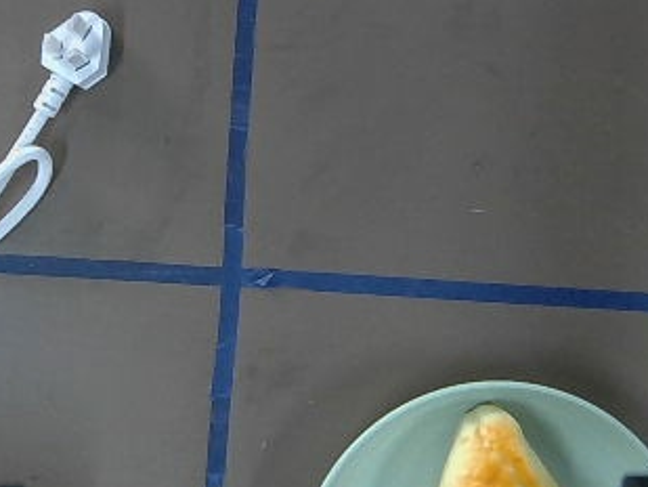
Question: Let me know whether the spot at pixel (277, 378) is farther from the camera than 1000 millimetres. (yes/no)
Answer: no

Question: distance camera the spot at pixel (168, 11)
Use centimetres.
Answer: 48.7 centimetres or so.

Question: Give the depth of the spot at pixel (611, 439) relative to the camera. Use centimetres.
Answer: Somewhere near 50.9 centimetres.

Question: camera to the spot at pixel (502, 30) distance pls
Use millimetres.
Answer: That's 505 millimetres.

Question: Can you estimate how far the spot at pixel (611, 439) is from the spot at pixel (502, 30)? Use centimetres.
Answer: roughly 21.2 centimetres

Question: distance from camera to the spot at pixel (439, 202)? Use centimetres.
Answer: About 51.0 centimetres.

